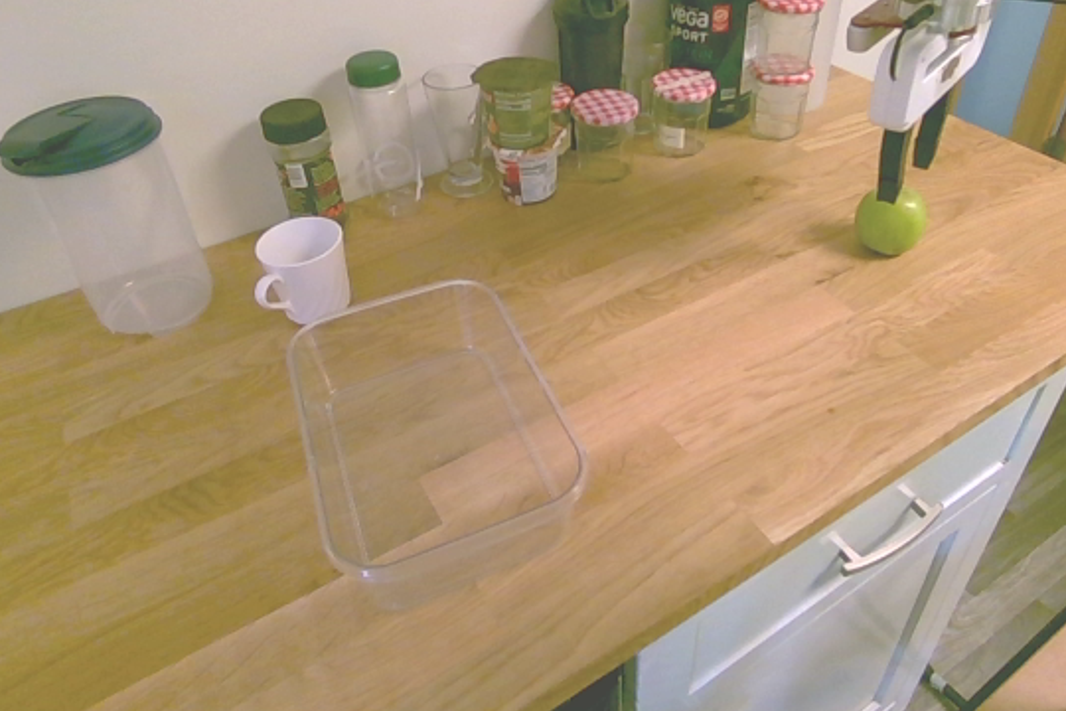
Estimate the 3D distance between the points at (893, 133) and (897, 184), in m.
0.057
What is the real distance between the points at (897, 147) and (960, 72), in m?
0.103
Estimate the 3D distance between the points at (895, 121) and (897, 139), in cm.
5.4
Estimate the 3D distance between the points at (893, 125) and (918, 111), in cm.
3.5
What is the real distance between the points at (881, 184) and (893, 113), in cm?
11.1
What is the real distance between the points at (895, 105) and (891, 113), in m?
0.008
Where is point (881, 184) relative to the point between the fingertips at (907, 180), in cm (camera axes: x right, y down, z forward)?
-4.0, 0.7, -3.3
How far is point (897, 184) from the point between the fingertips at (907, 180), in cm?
5.5
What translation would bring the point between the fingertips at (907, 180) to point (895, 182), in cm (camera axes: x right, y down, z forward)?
-3.2, 0.6, -4.5
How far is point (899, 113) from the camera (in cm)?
65.9
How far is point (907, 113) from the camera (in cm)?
65.9
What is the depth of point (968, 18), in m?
0.653
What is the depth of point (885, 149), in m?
0.727
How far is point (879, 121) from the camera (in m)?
0.673
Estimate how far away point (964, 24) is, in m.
0.656
